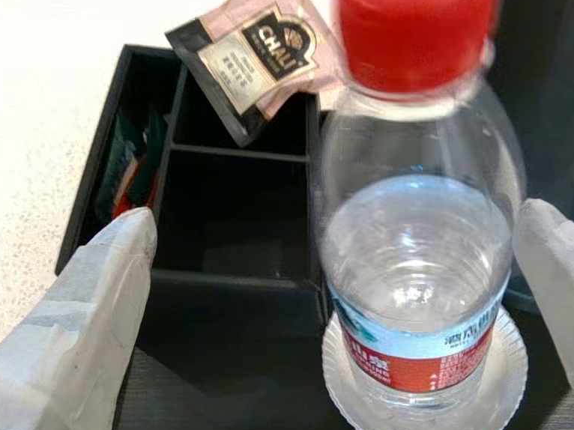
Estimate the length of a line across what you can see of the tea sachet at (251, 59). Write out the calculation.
Physical size ~ 9.3 cm
Edges: (202, 91), (320, 15)
Apparent size = sqrt((320 - 202)**2 + (91 - 15)**2) = 140 px
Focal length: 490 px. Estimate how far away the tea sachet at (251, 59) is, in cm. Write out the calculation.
Distance from the camera = focal length * physical size / apparent size = 490 * 9.3 / 140 = 32.5 cm
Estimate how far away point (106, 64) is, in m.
0.49
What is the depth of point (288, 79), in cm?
31.3
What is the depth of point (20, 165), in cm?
42.2
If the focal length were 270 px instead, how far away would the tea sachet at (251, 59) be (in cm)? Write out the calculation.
Distance from the camera = focal length * physical size / apparent size = 270 * 9.3 / 140 = 17.9 cm
